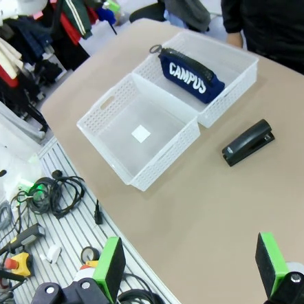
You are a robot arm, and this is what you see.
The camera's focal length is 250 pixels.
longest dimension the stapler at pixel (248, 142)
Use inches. 5in
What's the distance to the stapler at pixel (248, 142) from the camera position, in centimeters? 50cm
